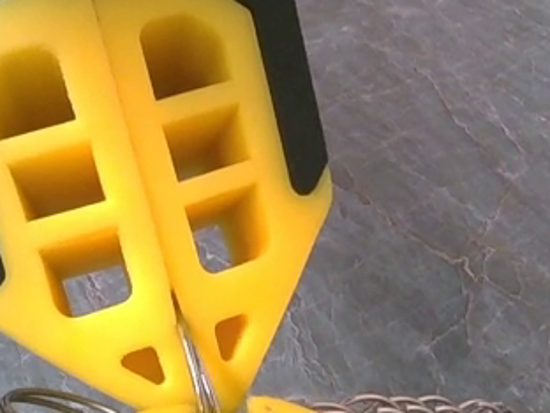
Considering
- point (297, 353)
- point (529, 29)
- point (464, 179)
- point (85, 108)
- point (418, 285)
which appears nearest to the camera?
point (85, 108)

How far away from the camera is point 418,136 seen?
398mm

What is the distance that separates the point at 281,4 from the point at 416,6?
417mm

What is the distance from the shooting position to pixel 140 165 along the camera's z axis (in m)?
0.088

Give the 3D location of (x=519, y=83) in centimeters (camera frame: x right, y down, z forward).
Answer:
(14.8, -7.5, 42.9)

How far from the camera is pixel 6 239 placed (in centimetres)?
8.3

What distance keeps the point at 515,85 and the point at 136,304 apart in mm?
386

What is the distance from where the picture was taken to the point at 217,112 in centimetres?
9.2

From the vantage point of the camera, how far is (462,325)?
0.320m

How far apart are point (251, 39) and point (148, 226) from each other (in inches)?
1.12

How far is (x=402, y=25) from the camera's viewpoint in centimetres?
46.7

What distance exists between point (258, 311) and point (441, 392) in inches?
8.80

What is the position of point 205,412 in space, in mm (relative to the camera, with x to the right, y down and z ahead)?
(-10, 28, 94)

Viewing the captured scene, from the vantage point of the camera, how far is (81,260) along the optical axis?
93mm

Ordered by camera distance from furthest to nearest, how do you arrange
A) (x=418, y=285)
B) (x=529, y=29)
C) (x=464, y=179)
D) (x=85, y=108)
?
(x=529, y=29), (x=464, y=179), (x=418, y=285), (x=85, y=108)

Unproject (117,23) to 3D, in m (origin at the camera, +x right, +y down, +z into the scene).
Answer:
(-0.020, -0.023, 0.084)

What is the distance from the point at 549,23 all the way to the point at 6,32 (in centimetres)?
45.6

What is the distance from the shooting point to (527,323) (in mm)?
322

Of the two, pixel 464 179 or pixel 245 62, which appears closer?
pixel 245 62

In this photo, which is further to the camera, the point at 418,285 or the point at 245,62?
the point at 418,285

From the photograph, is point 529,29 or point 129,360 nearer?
point 129,360

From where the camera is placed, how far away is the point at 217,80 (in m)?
0.096

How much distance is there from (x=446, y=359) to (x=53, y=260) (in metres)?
0.250
